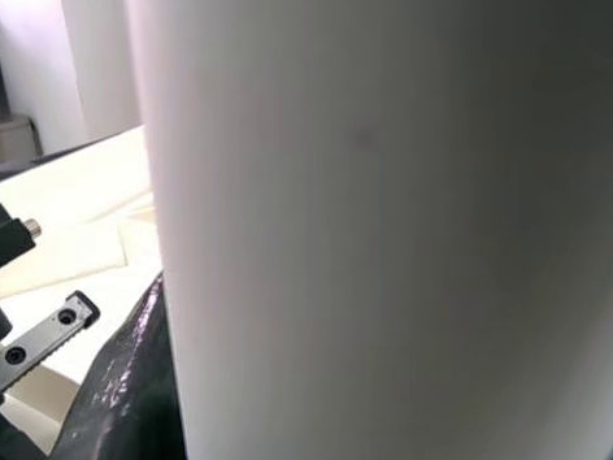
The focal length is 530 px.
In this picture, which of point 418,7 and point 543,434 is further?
point 543,434

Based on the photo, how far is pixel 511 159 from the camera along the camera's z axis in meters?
0.04

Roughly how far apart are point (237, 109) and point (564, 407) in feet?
0.15

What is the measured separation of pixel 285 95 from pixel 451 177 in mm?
15

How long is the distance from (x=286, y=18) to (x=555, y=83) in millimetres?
21

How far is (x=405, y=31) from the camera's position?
0.128 ft

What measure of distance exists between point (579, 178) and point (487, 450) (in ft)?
0.10

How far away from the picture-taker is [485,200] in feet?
0.14

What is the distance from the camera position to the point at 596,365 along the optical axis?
0.179 feet

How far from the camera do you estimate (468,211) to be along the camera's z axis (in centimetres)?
4.5

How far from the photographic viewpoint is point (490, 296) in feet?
0.16

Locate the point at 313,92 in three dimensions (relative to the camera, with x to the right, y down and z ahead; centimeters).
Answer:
(0.1, -1.1, 4.2)

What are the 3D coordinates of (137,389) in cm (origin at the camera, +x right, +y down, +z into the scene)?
(-2.0, 1.8, 6.1)

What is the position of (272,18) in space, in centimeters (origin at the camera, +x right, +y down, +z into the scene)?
(-0.3, -1.7, 4.1)

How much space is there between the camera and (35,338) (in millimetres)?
166

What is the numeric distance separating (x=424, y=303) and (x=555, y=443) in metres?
0.03

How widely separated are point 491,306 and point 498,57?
0.073 ft

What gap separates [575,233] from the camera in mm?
46

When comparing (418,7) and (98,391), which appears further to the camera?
(98,391)

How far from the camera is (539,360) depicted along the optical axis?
0.05 meters
